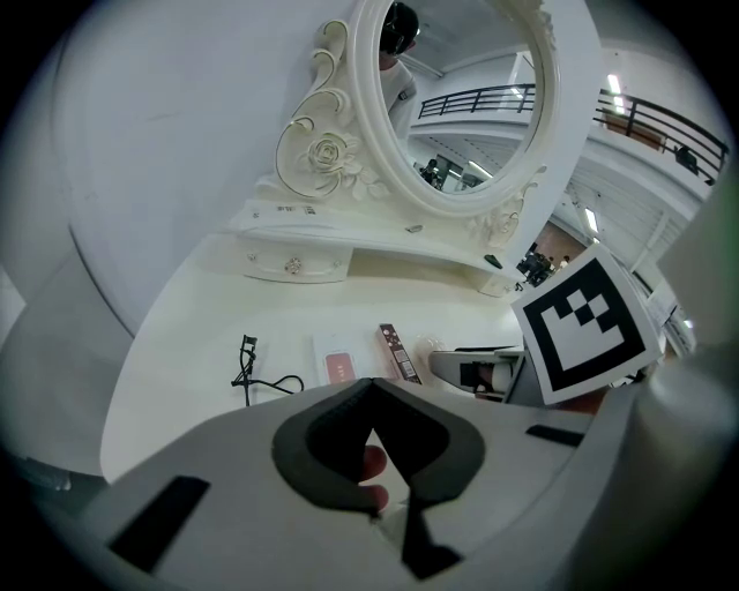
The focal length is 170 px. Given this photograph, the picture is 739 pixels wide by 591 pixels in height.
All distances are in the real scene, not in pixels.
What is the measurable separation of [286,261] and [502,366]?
0.888 feet

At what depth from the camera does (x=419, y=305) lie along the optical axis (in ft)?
1.059

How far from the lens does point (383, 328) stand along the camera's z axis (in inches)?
8.88

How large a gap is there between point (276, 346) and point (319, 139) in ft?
1.021

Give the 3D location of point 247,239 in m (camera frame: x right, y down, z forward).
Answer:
(-0.163, -0.074, 0.200)

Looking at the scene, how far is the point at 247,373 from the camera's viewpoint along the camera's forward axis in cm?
14.0

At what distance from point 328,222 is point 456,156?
559.4cm

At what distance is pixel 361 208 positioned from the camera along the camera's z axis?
325 millimetres

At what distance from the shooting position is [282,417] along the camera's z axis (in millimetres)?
61

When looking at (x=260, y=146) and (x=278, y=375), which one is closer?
(x=278, y=375)

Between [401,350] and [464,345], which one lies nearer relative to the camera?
[401,350]

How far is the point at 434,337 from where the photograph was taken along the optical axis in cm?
26.8

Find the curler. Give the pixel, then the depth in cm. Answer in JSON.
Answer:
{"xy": [248, 368], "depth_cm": 14.2}

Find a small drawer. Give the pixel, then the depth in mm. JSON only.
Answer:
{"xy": [295, 264], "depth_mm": 235}

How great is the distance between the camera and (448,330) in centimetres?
29.2

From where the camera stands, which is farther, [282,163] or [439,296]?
[439,296]

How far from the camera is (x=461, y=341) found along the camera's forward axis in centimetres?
28.1

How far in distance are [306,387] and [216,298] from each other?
0.584 ft

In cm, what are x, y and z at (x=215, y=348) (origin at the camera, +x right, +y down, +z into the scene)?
(-17.2, 6.0, 15.3)
